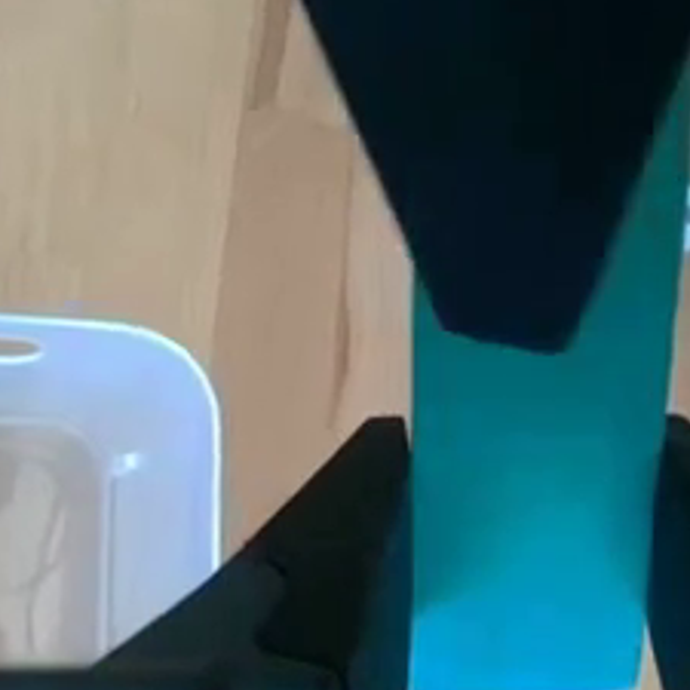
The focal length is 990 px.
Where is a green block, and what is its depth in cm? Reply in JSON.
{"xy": [532, 535], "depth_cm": 10.2}
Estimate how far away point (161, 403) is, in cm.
27.9
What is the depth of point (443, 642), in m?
0.11
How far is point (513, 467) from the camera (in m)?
0.10
